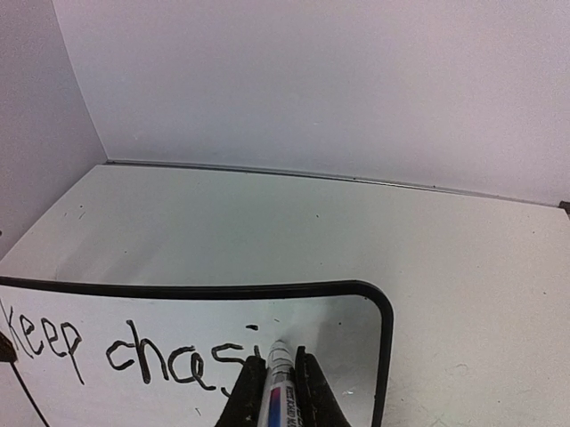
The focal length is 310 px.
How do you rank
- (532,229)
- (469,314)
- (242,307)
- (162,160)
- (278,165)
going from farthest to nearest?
(162,160), (278,165), (532,229), (469,314), (242,307)

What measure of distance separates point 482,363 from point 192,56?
662 mm

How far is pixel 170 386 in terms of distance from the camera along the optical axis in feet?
0.511

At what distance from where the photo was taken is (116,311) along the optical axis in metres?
0.149

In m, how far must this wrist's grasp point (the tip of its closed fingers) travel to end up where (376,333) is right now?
0.061

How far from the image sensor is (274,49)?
0.468 m

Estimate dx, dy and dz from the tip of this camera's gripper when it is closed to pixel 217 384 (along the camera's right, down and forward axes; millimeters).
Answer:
(-36, 43, 58)

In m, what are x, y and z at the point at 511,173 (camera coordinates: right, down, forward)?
(0.429, -0.077, 0.449)

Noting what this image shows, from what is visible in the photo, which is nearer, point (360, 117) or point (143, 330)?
point (143, 330)

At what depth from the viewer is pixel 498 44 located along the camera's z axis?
1.076ft

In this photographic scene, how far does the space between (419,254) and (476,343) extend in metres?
0.150

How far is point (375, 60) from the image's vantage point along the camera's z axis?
16.73 inches

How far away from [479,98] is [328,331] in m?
0.464

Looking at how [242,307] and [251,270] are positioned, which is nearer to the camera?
[242,307]

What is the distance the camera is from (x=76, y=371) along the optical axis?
16.5cm

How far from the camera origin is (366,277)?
0.379 meters

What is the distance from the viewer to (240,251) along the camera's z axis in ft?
1.457

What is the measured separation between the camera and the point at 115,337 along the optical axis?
0.153 m

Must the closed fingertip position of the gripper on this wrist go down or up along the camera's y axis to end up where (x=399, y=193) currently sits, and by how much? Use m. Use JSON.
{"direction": "up", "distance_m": 0.090}

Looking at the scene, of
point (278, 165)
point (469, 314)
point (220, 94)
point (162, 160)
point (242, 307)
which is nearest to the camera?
point (242, 307)

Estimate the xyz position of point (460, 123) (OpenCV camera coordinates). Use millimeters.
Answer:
(304, -155, 437)

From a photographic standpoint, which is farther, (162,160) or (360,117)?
(162,160)

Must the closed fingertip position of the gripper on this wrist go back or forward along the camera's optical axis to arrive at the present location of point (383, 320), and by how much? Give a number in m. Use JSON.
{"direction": "forward", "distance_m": 0.039}

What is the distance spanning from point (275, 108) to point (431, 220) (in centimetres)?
33.5

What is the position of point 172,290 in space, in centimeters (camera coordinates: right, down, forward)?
(-5.2, 3.7, 14.3)

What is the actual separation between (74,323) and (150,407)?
0.074 m

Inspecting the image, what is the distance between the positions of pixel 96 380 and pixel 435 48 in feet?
1.822
